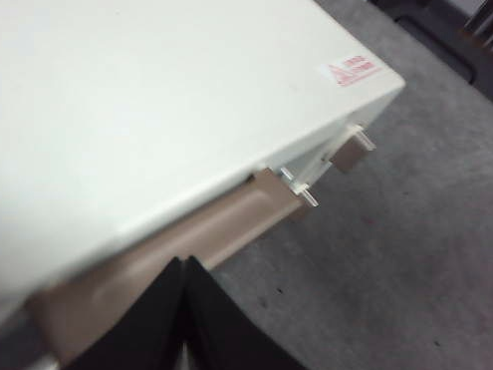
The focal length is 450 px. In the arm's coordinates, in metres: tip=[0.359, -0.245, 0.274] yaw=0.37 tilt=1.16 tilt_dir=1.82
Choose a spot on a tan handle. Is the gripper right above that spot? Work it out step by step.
Tan handle: at (74, 311)
Where the gripper would land: (155, 333)
Error right in the image ≈ -0.027 m
Error up in the image ≈ 0.010 m
Image right, in the arm's axes = (cos(yaw), sin(yaw)) = (cos(0.37), sin(0.37)) = (0.932, 0.362)
Image up, in the arm's axes = (-sin(yaw), cos(yaw)) = (-0.362, 0.932)
Move = error right * image right + error up * image up = -0.027 * (0.932, 0.362) + 0.010 * (-0.362, 0.932) = (-0.029, 0.000) m
New position = tip + move = (0.359, -0.245) + (-0.029, 0.000) = (0.330, -0.245) m
Length of the move = sqrt((-0.029)^2 + 0.000^2) = 0.029 m
Lined up (within 0.02 m)? 0.029 >= 0.02, so no
